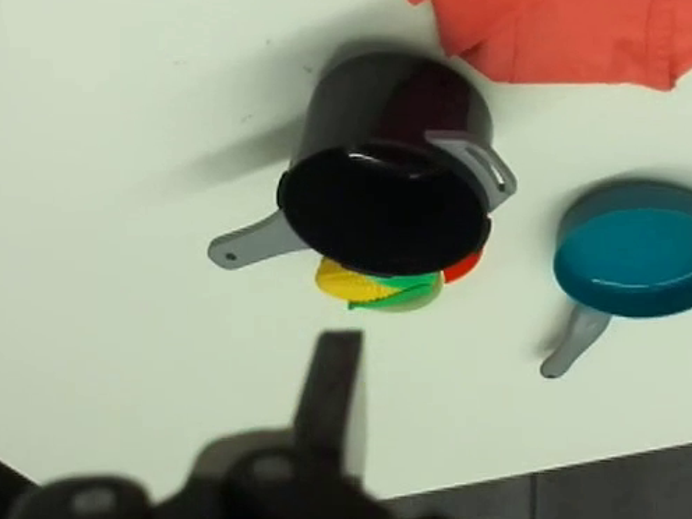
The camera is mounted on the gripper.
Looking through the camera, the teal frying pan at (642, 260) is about 70 centimetres away.
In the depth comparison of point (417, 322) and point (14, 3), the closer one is point (14, 3).
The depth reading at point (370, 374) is 87 centimetres.
